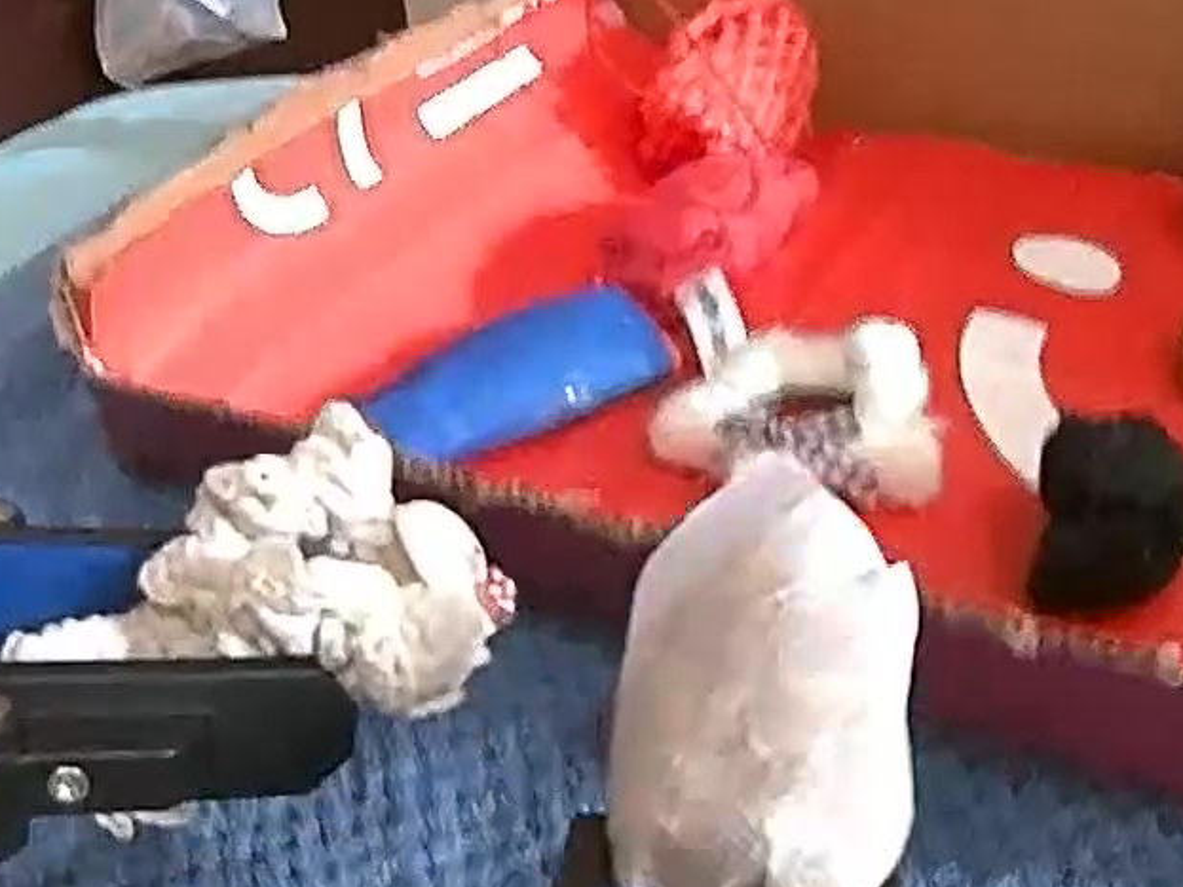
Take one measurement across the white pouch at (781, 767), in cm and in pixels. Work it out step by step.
True size ~ 2.9 cm
Edges: (610, 762), (911, 771)
Size in pixels = sqrt((911 - 610)**2 + (771 - 762)**2) = 301 px
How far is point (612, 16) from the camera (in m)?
0.40
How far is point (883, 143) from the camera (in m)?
0.39
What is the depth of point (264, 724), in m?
0.13
